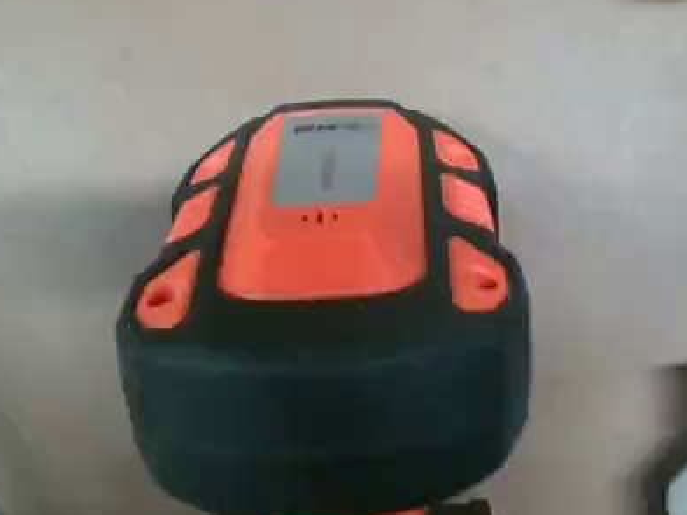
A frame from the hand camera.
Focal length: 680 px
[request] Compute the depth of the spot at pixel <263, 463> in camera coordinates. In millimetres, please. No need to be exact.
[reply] 77 millimetres
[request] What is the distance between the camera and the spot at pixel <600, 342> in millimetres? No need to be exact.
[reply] 197 millimetres
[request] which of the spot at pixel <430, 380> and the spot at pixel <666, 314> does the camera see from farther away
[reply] the spot at pixel <666, 314>
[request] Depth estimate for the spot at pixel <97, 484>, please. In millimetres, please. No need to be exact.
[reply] 220 millimetres
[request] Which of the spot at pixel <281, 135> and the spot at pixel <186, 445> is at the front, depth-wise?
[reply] the spot at pixel <186, 445>
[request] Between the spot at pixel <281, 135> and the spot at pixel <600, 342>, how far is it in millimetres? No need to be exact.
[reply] 126 millimetres
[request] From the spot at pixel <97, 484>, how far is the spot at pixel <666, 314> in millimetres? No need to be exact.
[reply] 187 millimetres
